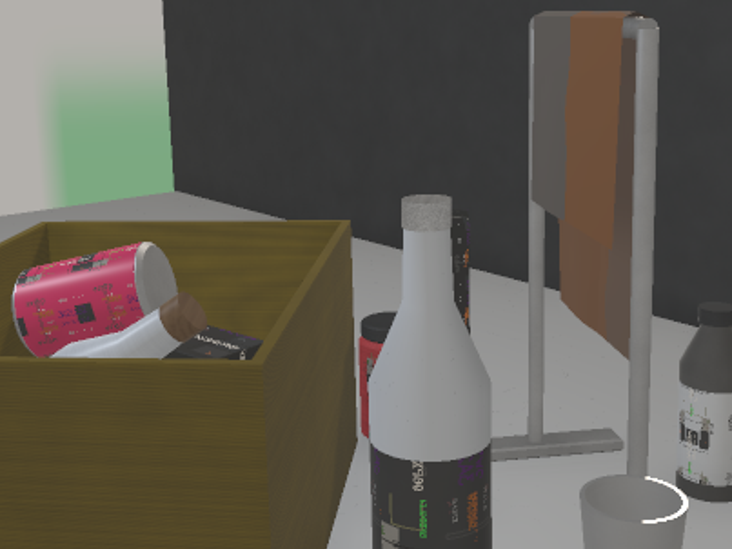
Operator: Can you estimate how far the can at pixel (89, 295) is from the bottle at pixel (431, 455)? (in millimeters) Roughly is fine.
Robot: 311mm
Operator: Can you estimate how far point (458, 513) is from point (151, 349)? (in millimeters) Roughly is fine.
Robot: 232mm
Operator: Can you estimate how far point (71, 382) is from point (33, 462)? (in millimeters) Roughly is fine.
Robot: 57mm
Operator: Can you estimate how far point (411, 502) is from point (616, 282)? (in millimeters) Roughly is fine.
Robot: 261mm
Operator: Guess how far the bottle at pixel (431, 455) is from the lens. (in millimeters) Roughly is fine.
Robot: 631mm
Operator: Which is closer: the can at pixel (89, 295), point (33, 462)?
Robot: point (33, 462)
